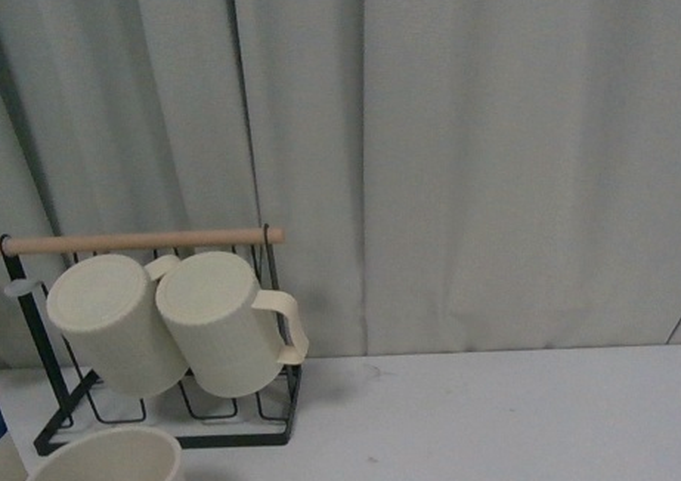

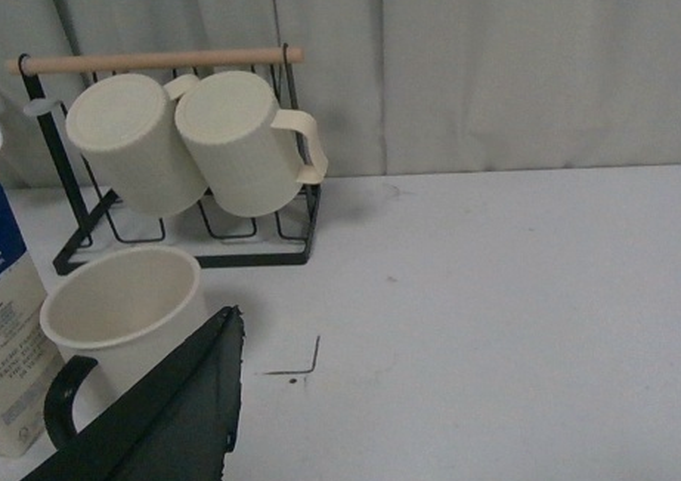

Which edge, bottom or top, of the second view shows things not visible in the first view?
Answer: bottom
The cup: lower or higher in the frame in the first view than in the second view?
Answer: lower
